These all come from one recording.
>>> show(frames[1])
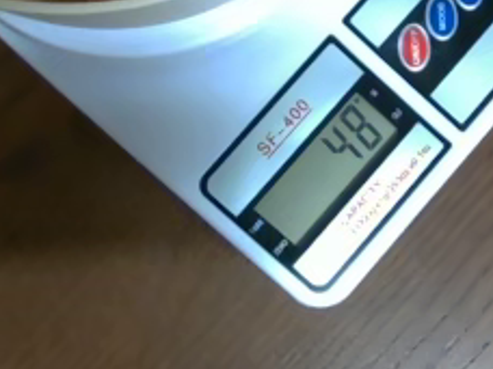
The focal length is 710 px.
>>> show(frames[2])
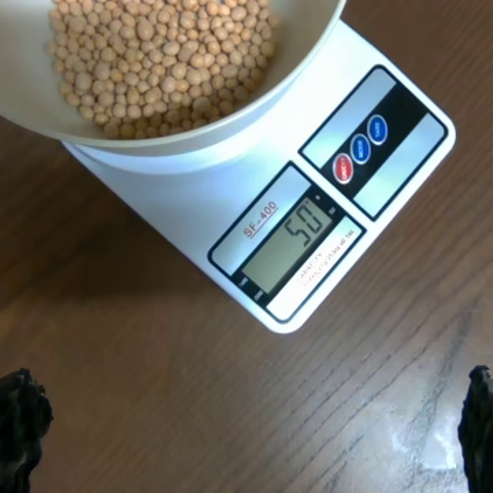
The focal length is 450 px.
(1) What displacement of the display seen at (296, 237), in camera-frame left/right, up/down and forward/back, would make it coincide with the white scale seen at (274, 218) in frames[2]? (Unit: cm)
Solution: 1.2 cm left, 1.0 cm up, 0.1 cm back
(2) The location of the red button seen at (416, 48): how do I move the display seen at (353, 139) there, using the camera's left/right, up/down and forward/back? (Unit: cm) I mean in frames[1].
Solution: 2.2 cm right, 3.1 cm up, 0.4 cm forward
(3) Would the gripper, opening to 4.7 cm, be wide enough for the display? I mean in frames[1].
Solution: Yes
